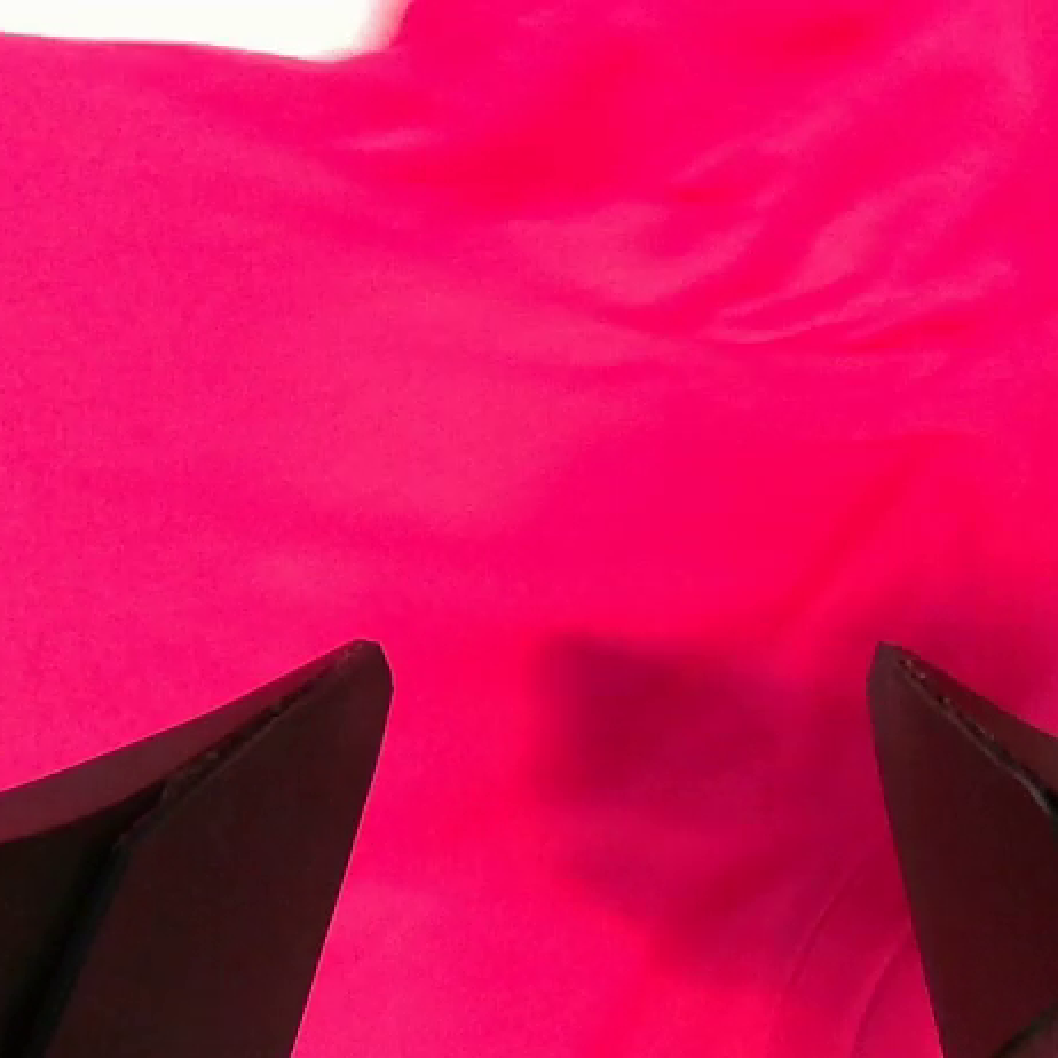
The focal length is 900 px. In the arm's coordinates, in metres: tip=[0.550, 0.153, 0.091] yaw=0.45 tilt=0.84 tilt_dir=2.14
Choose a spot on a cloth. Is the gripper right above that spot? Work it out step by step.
Cloth: at (635, 360)
Going straight down, the gripper lands at: (670, 621)
Offset right in the picture ~ -0.008 m
Offset up in the picture ~ 0.059 m
Picture right, in the arm's axes = (cos(yaw), sin(yaw)) = (cos(0.45), sin(0.45)) = (0.900, 0.435)
Picture up, in the arm's axes = (-sin(yaw), cos(yaw)) = (-0.435, 0.900)
Move = offset right * picture right + offset up * picture up = -0.008 * (0.900, 0.435) + 0.059 * (-0.435, 0.900) = (-0.033, 0.050) m
Goal = tip + move = (0.550, 0.153) + (-0.033, 0.050) = (0.517, 0.203) m
Length of the move = sqrt((-0.033)**2 + 0.050**2) = 0.060 m
Lined up (within 0.02 m)? 0.060 >= 0.02, so no
